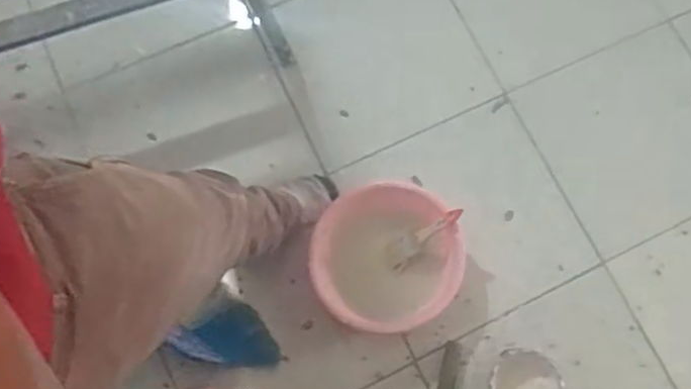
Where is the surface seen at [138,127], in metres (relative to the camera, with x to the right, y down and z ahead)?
(-0.404, -0.134, 1.508)

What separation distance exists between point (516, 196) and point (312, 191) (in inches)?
15.62

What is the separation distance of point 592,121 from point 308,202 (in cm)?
58.7

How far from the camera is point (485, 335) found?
50.13 inches

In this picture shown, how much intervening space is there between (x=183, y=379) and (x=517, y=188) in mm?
713

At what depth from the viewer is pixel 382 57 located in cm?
148.6

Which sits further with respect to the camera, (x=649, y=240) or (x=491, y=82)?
(x=491, y=82)

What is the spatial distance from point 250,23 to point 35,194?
38.33 inches

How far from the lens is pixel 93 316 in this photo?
1.774ft

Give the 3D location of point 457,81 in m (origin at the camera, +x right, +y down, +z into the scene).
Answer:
(0.235, -0.237, 1.448)

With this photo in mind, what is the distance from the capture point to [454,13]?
1497 mm

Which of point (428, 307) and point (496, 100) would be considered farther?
point (496, 100)

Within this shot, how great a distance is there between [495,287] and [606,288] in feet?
0.702

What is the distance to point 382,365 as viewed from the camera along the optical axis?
51.11 inches

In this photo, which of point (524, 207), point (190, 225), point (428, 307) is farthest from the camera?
point (524, 207)

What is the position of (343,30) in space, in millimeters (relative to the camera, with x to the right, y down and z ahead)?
(2, -345, 1501)

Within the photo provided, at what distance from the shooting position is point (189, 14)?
1454 mm

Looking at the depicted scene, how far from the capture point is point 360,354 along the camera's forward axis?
4.293 ft

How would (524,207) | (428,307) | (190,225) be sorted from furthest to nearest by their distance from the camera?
(524,207) → (428,307) → (190,225)

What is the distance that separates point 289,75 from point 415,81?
0.844 ft

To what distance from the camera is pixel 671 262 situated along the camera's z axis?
1265 mm

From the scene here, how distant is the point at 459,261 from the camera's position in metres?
1.220
